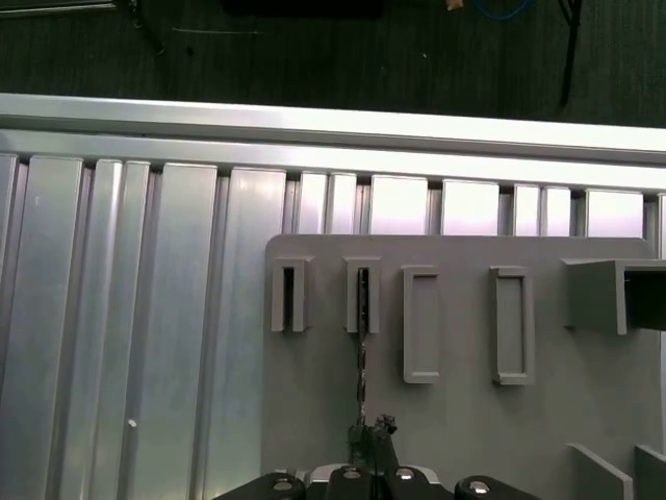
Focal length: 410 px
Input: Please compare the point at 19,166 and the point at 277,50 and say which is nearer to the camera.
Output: point at 19,166
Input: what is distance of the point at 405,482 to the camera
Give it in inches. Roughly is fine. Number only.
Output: 4
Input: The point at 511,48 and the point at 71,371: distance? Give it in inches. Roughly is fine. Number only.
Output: 46
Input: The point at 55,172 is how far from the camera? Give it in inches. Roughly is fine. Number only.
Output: 9
